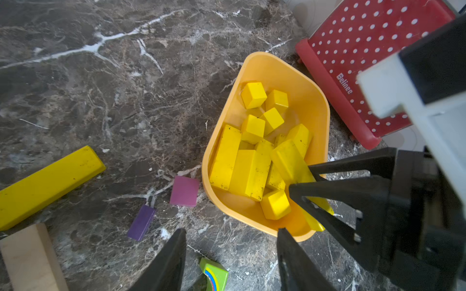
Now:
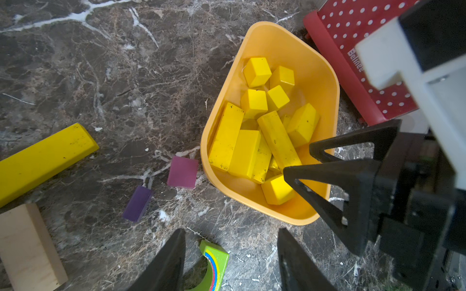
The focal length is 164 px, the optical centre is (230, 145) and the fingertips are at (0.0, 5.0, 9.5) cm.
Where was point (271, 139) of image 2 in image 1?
[267, 158]
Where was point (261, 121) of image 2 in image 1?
[258, 141]
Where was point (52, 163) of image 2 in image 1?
[62, 184]
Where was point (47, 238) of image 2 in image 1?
[54, 257]
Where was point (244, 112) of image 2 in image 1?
[241, 133]
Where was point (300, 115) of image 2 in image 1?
[294, 135]
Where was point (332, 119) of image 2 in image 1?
[324, 138]
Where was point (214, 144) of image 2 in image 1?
[214, 164]
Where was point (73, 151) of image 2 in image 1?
[83, 172]
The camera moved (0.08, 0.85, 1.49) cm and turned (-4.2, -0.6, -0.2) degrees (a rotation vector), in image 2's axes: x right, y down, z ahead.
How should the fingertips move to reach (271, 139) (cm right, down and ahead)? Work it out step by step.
In image 1: (267, 158)
Lens distortion: small
With the camera's turn undone = (267, 158) rotated by (4.2, 0.6, 0.2) degrees = (269, 146)
Shift in y = 146 - 139 = 7 px, too small to triangulate
Depth by eye ≈ 23.0 cm
Right of the camera = (x - centre x) · depth / focal length = (271 - 230) · 23.0 / 164 = 5.8 cm
Down from the camera = (y - centre y) · depth / focal length = (139 - 145) · 23.0 / 164 = -0.8 cm
From the fingertips = (right, down, depth) - fingertips = (5.8, -0.8, 23.0) - (0.0, 5.0, 9.5) = (5.8, -5.8, 13.5) cm
Between the fingers? no
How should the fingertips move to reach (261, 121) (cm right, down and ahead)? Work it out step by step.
In image 1: (258, 141)
Lens distortion: small
With the camera's turn undone = (258, 141) rotated by (4.2, 0.6, 0.2) degrees = (260, 129)
Shift in y = 129 - 121 = 8 px, too small to triangulate
Depth by eye ≈ 23.3 cm
Right of the camera ≈ 4.4 cm
Down from the camera ≈ -3.2 cm
From the fingertips = (right, down, depth) - fingertips = (4.4, -3.2, 23.3) - (0.0, 5.0, 9.5) = (4.4, -8.2, 13.8) cm
Between the fingers? no
